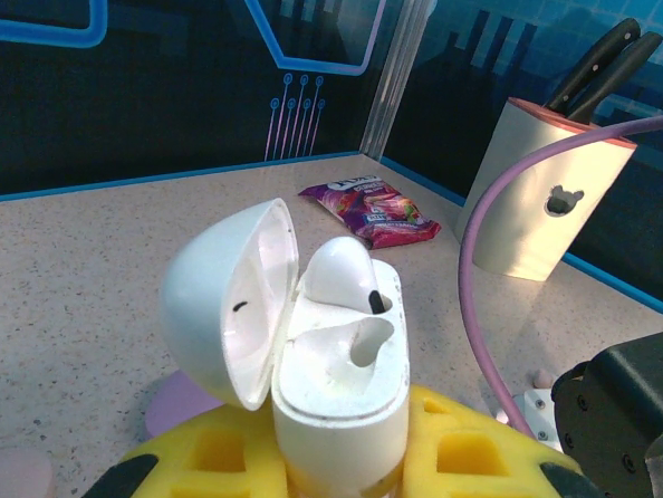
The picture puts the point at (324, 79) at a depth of 74.1 cm.
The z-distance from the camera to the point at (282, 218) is 8.8 cm.
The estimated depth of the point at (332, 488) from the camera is 6.0 cm.
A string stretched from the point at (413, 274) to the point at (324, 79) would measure 40.3 cm.
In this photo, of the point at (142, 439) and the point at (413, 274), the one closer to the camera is the point at (142, 439).
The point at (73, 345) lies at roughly 30.9 cm from the camera.
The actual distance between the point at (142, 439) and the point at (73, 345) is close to 9.5 cm.
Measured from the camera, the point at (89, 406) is 27.3 cm away.
